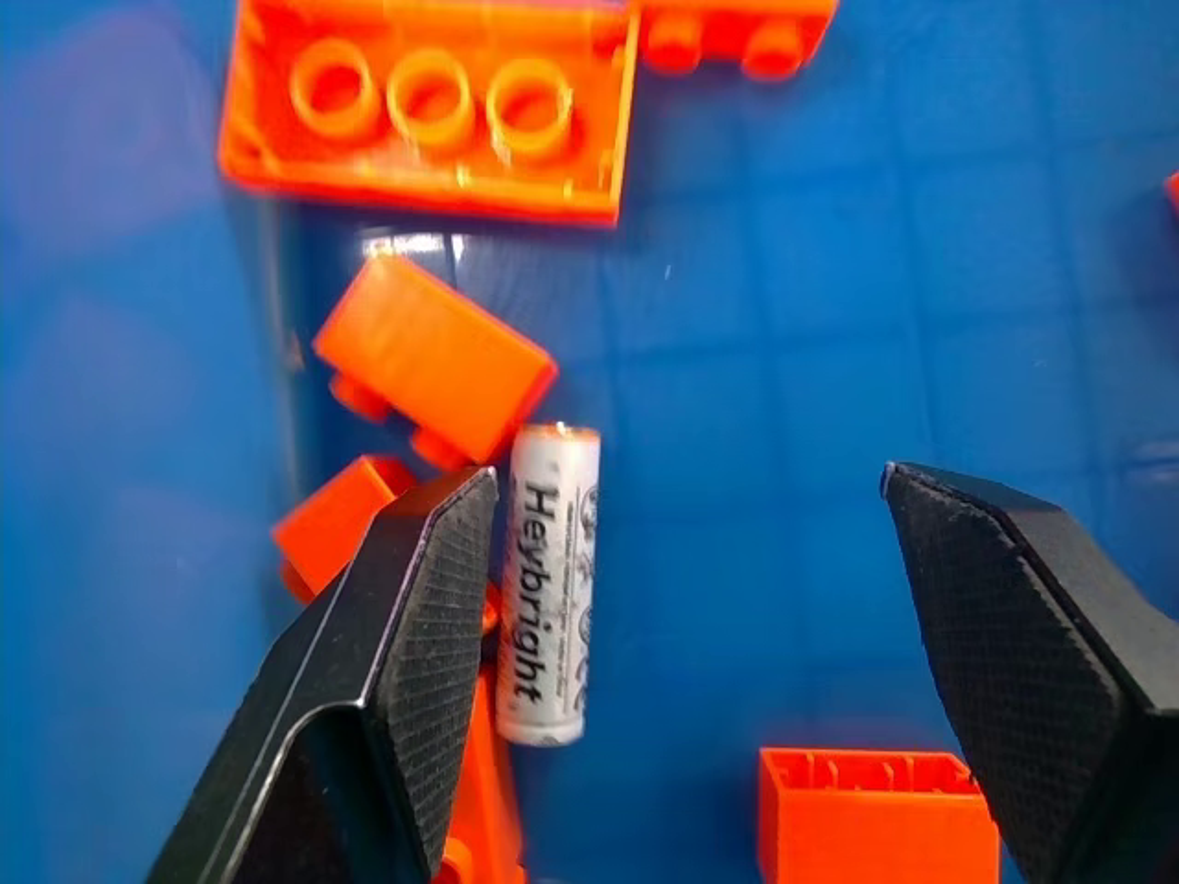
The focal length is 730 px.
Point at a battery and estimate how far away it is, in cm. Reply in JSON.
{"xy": [549, 533], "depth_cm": 11.6}
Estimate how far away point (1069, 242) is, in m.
0.129
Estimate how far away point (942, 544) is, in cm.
8.6
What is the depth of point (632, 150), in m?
0.126
